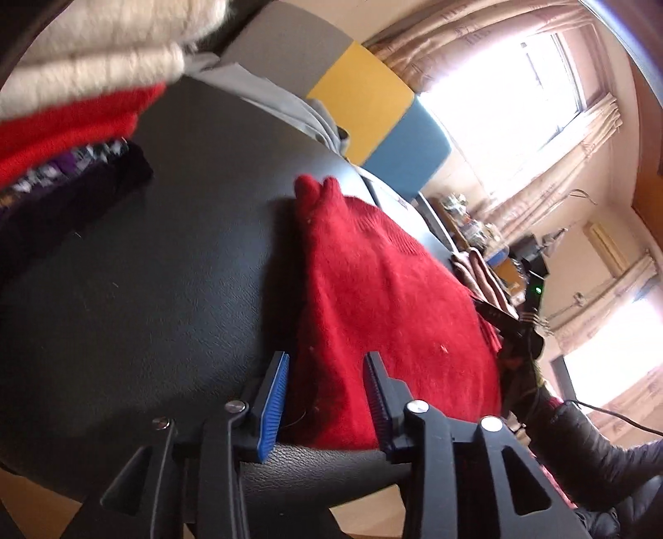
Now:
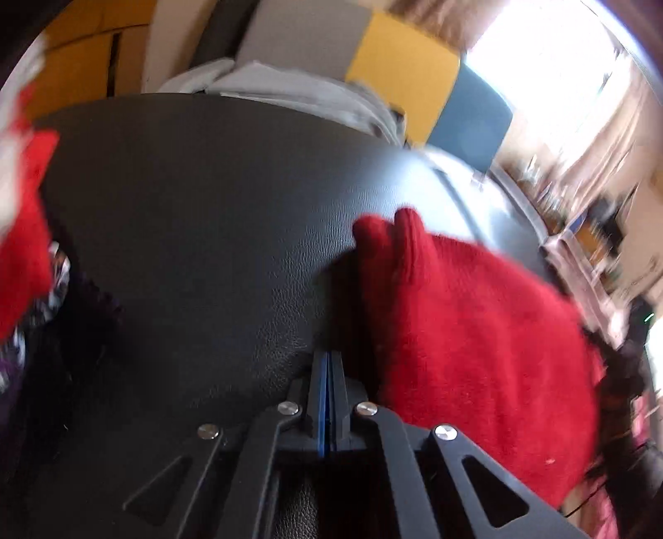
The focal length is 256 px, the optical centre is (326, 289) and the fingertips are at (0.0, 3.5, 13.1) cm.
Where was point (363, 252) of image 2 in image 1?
[299, 197]
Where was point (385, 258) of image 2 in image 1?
[312, 199]
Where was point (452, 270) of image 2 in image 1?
[358, 216]
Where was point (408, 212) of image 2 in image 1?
[331, 178]
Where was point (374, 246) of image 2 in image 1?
[306, 191]
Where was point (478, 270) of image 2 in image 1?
[378, 220]
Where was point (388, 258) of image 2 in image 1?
[315, 199]
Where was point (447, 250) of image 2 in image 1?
[356, 205]
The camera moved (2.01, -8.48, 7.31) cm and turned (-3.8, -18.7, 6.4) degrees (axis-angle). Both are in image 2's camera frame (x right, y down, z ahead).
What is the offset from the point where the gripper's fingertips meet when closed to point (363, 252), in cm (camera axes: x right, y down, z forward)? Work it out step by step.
In image 1: (299, 197)
Lens distortion: too large to triangulate
Estimated depth ≈ 14.7 cm
Right of the camera = (x − centre x) × depth ÷ focal length = (363 − 326) × 14.7 ÷ 256 = 2.1 cm
Down from the camera = (y − centre y) × depth ÷ focal length = (252 − 289) × 14.7 ÷ 256 = -2.1 cm
Offset = (right, down, depth) − fingertips = (2.1, -2.1, 14.7) − (0.0, 3.5, 13.1) = (2.1, -5.6, 1.6) cm
If I closed now, would that point be between the fingertips? no
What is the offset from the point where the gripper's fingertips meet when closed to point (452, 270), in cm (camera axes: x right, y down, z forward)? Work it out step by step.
In image 1: (358, 216)
Lens distortion: small
With the camera's turn undone = (358, 216) rotated by (3.8, 18.7, -6.4) degrees = (441, 180)
Shift in y = 180 − 270 = -90 px
Pixels from centre = 180 − 289 = -109 px
Depth = (focal length × move down − pixels from centre × move ahead) ÷ shift = (256 × (-8.48) − (-109) × 7.31) ÷ (-90) = (-2170.88 − (-796.79)) ÷ (-90) = -1374.09 ÷ (-90) = 15.3 cm
Right of the camera ≈ 8.3 cm
Down from the camera ≈ -1.2 cm
Offset = (right, down, depth) − fingertips = (8.3, -1.2, 15.3) − (0.0, 3.5, 13.1) = (8.3, -4.7, 2.2) cm
If I closed now, would that point be between the fingertips? no
